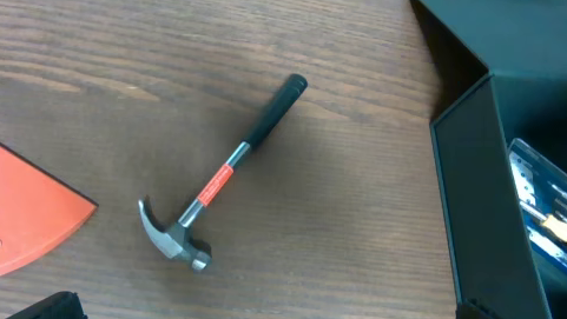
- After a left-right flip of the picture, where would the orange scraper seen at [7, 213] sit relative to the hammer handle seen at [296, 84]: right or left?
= right
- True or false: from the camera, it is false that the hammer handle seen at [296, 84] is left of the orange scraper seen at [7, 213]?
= true
